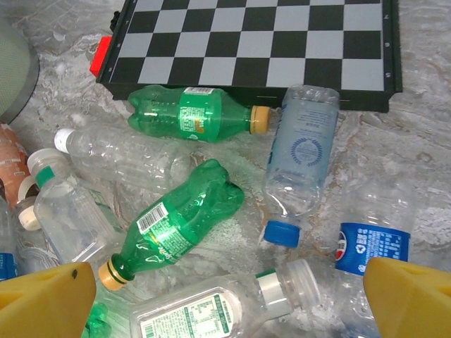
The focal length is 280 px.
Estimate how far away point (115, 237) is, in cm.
27.4
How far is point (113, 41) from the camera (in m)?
0.368
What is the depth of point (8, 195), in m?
0.320
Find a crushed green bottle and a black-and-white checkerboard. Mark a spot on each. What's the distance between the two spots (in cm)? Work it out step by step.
Crushed green bottle: pixel (176, 225), depth ~ 25.1 cm
Black-and-white checkerboard: pixel (254, 42), depth ~ 32.9 cm
Difference across the image ~ 21.8 cm
Depth difference = 32.9 - 25.1 = 7.8 cm
Straight-line distance = sqrt(difference across the image**2 + depth difference**2) = sqrt(21.8**2 + 7.8**2) = 23.2 cm
